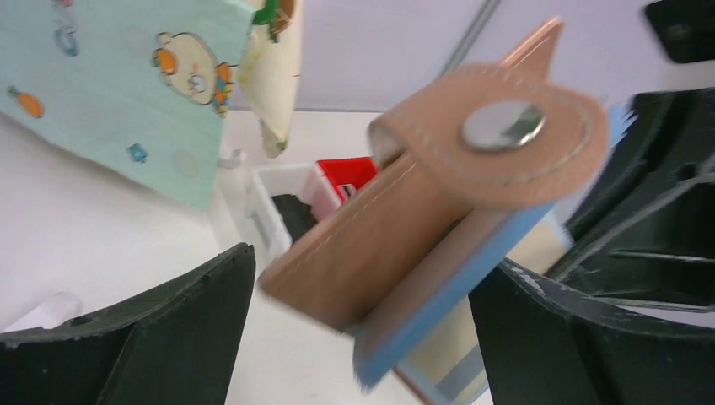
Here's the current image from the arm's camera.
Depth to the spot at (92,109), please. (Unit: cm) 41.8 centimeters
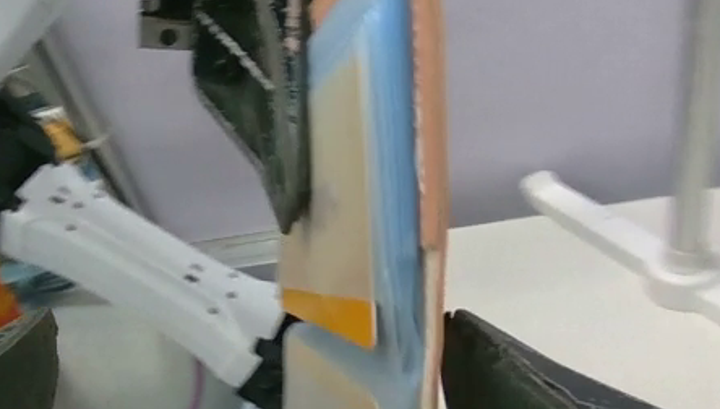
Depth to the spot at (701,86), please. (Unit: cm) 50.7 centimeters
